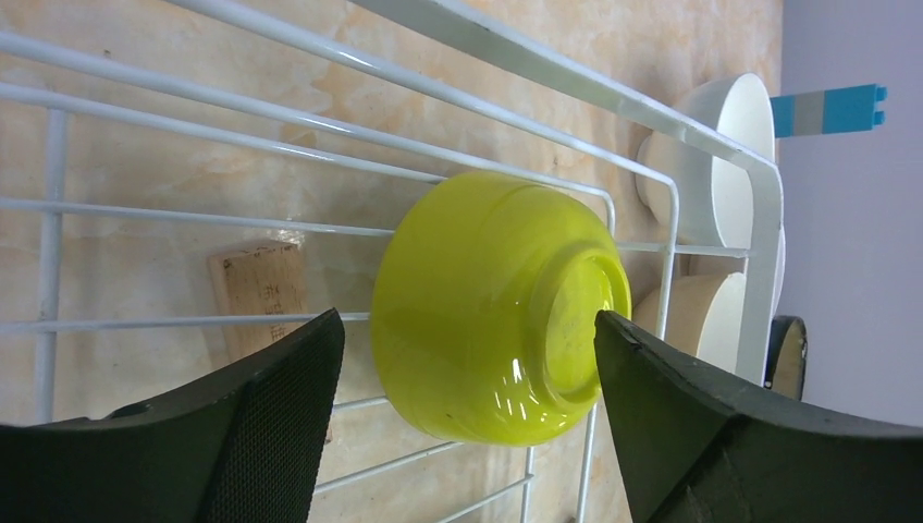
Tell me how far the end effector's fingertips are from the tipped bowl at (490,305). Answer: Roughly 1.8 centimetres.
